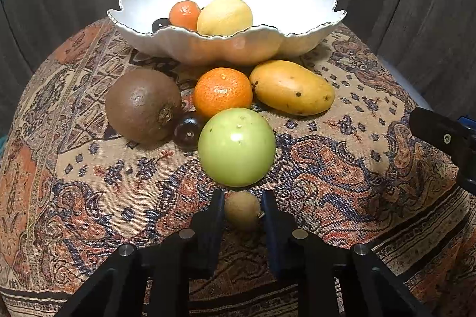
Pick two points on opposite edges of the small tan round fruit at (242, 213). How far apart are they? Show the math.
Actual size ≈ 2.3 cm
Edge pixels: (242, 191), (242, 231)
Size in pixels = 231 − 191 = 40 px
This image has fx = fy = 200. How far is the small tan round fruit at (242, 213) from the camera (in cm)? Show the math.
Depth = focal length × actual size ÷ size in pixels = 200 × 2.3 ÷ 40 = 11.5 cm
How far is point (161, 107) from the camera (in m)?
0.124
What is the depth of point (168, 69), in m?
0.196
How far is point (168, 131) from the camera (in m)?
0.137
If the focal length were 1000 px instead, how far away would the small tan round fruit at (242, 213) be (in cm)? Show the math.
Depth = focal length × actual size ÷ size in pixels = 1000 × 2.3 ÷ 40 = 57.5 cm
